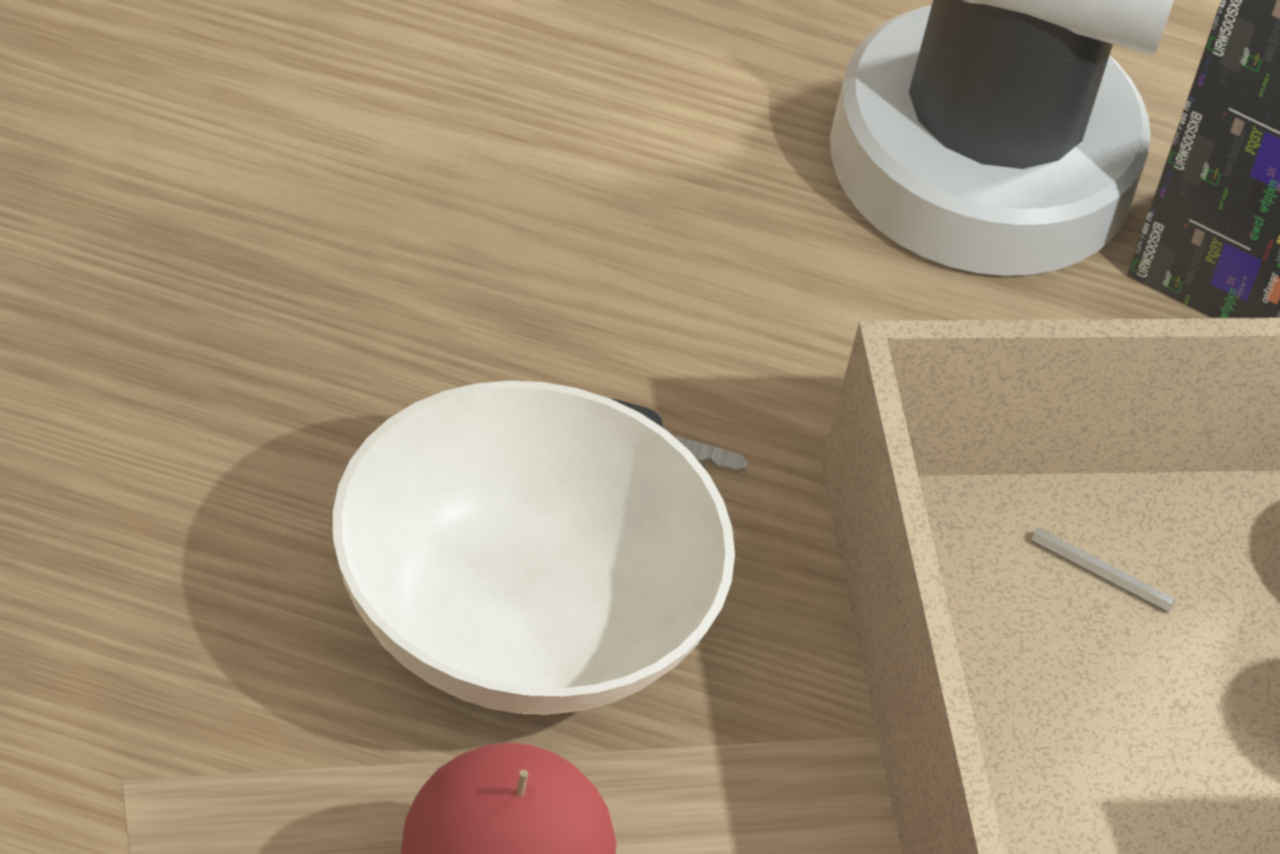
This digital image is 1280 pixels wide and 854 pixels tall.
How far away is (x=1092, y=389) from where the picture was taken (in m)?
1.356

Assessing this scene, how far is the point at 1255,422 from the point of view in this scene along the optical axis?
4.533ft

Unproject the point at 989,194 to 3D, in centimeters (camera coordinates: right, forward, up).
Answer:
(12.6, 142.9, 8.4)

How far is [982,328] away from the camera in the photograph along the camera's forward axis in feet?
4.363

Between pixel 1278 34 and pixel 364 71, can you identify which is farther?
pixel 364 71

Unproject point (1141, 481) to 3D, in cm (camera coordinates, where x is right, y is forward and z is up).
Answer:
(17.6, 139.2, -1.9)

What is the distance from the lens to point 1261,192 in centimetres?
140.2

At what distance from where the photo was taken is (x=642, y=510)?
52.40 inches

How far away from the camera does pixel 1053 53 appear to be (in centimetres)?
139.6

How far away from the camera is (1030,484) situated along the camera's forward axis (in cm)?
138.4

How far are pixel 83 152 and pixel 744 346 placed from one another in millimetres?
248

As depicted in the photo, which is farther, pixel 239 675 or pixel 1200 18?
pixel 1200 18

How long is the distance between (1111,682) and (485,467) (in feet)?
0.729

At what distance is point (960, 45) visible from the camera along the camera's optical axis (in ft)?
4.624

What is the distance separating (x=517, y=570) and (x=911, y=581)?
0.468 feet

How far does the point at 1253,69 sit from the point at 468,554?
0.319 m

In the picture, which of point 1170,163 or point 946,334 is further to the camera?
point 1170,163

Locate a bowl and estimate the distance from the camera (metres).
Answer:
(532,545), 1.334 metres
